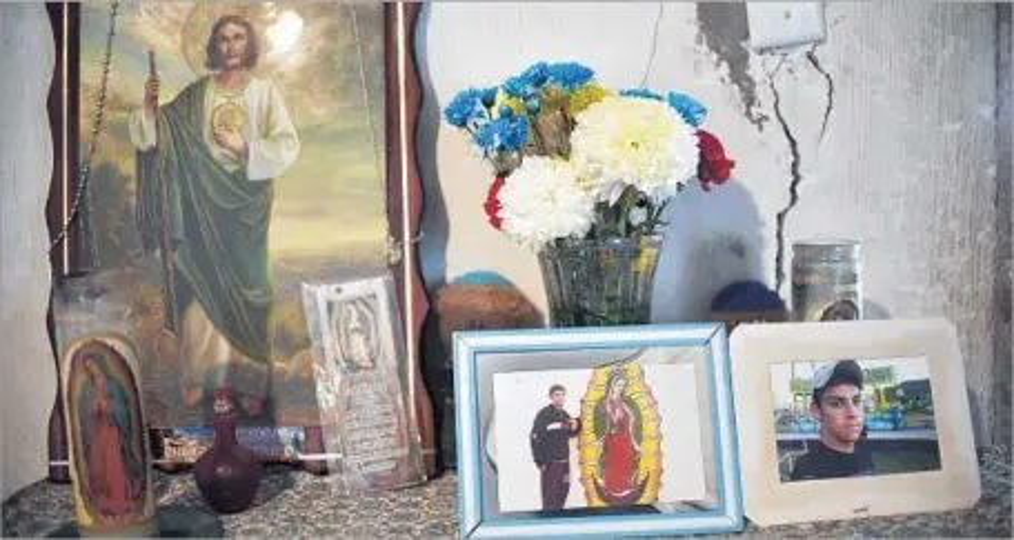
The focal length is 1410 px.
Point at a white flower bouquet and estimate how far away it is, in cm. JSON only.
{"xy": [583, 154], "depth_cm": 114.2}
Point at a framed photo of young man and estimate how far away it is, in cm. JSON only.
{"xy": [852, 421], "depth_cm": 119.0}
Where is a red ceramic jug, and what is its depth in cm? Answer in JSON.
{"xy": [227, 463], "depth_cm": 120.1}
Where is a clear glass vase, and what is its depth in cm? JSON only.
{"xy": [601, 281], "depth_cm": 119.0}
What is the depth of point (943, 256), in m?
1.37
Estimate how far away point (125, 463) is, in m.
1.15
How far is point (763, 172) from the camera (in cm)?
135.3
